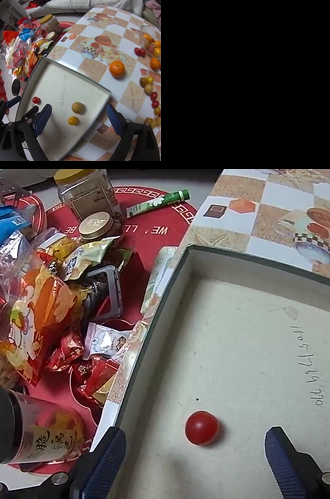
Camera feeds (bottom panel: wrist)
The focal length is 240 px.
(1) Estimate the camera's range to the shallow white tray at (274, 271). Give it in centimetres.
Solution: Around 16.7 cm
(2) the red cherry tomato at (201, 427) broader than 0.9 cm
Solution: Yep
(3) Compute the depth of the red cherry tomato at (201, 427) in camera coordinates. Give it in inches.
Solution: Around 5.6 in
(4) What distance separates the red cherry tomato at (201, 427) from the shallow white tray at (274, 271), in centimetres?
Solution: Around 12.5 cm
